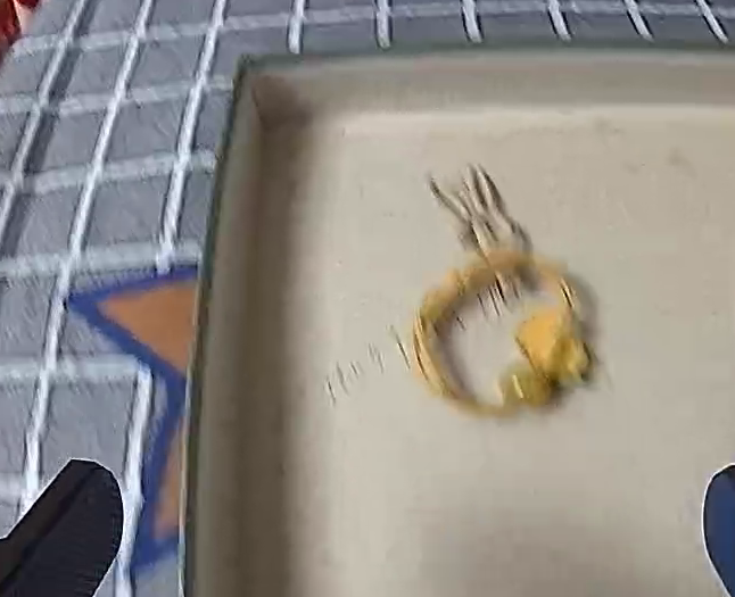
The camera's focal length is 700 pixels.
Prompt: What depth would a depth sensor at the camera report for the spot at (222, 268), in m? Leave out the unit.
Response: 0.209

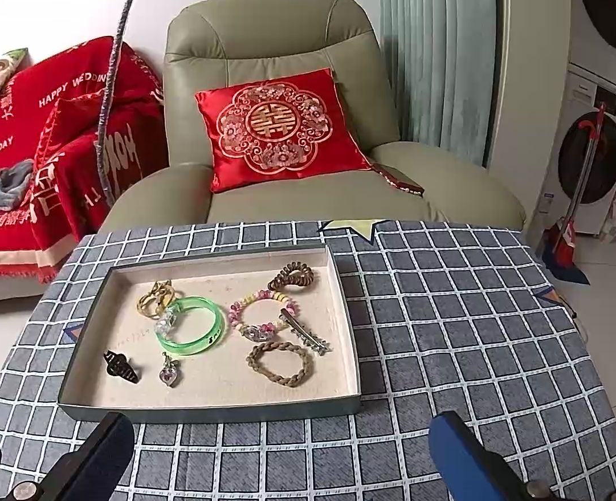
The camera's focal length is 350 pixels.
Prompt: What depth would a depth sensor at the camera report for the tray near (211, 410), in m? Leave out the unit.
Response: 0.260

